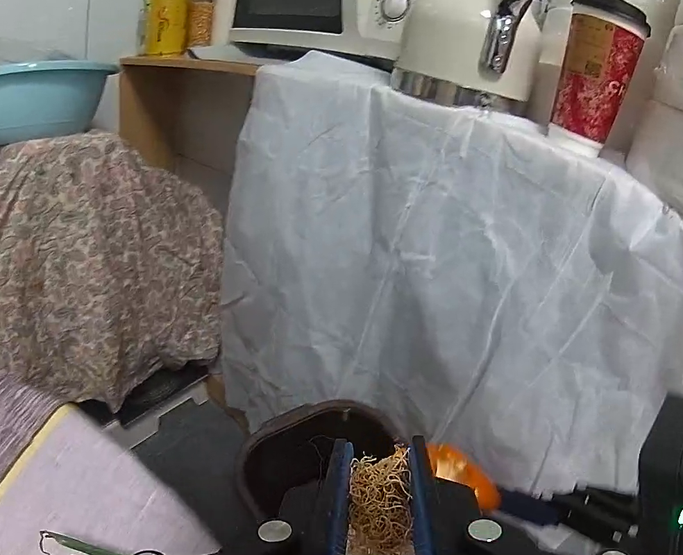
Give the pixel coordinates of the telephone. I can't find the telephone in this picture.
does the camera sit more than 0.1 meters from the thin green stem yes
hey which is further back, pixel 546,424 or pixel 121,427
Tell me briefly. Farther: pixel 121,427
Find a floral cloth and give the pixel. 81,266
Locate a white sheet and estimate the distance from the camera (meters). 449,266, 0.44 meters
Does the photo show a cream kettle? yes
